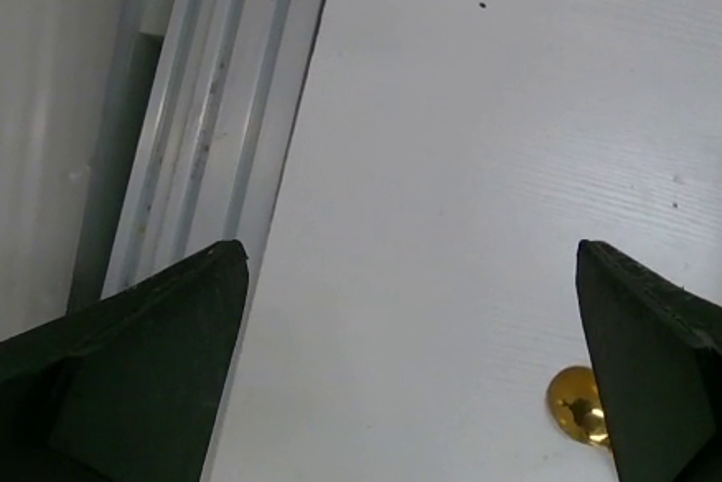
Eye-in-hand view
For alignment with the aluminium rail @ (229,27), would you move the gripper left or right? left
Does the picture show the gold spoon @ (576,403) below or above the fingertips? below
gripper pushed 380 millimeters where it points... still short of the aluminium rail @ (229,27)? no
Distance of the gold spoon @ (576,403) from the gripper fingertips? 293 millimeters
